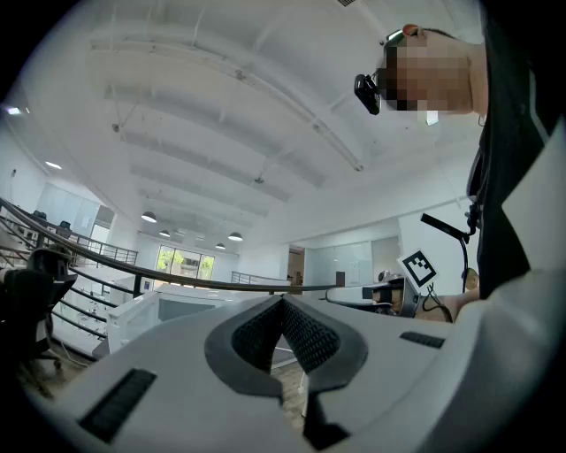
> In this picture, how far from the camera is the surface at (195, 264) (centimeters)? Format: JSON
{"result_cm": 613.0}
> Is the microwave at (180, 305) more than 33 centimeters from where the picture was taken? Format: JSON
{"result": true}
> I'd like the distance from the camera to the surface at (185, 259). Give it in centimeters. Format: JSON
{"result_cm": 591.2}
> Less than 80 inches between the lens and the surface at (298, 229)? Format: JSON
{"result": false}
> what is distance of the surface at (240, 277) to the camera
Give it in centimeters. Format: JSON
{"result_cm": 641.0}
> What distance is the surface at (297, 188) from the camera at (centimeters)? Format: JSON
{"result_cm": 435.2}
